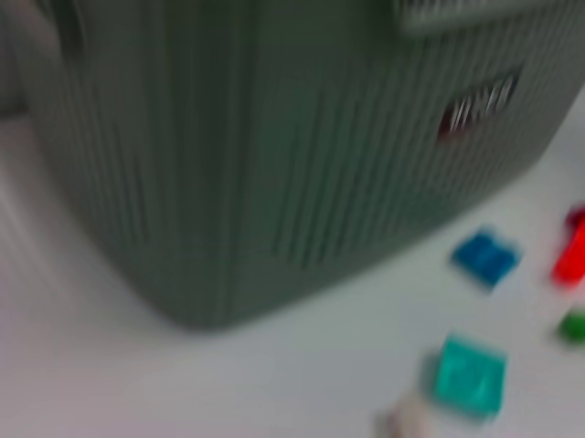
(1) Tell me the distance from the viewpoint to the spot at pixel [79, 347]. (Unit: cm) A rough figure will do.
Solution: about 28 cm
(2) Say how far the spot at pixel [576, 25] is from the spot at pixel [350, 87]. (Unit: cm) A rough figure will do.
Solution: about 17 cm
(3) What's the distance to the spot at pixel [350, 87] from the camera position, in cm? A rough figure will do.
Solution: about 21 cm
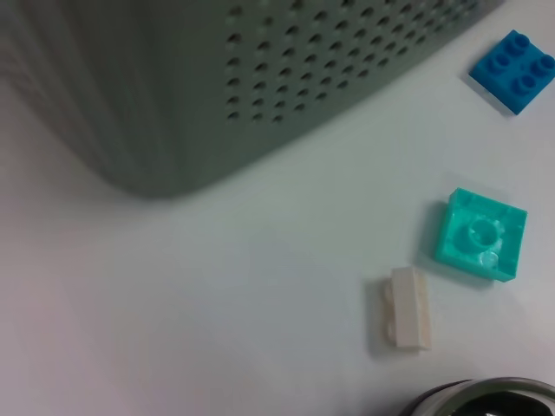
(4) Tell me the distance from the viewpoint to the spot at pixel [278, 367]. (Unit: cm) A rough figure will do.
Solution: about 21 cm
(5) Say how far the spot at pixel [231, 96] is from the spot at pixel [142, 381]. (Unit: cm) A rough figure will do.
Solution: about 12 cm
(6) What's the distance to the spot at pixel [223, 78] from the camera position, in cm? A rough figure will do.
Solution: about 15 cm
